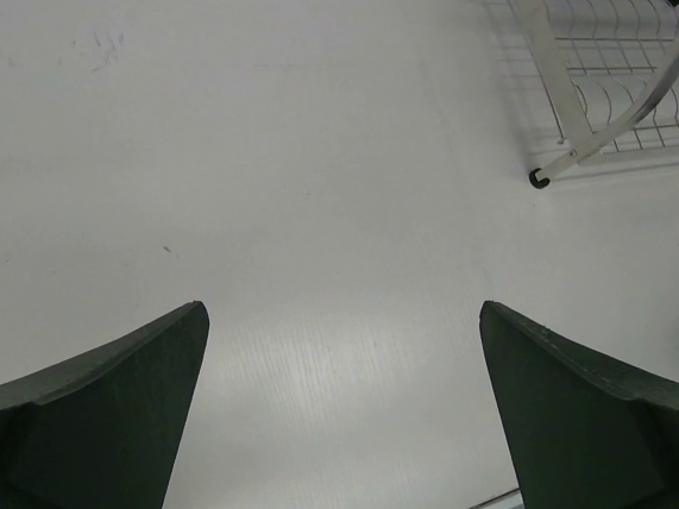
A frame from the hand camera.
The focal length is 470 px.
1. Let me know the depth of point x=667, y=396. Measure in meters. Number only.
0.072
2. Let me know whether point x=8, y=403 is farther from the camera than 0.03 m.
Yes
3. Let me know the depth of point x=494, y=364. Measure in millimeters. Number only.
134
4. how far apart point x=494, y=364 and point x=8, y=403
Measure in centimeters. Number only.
11.5
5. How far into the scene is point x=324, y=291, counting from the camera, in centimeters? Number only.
41.5
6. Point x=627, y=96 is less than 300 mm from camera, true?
No
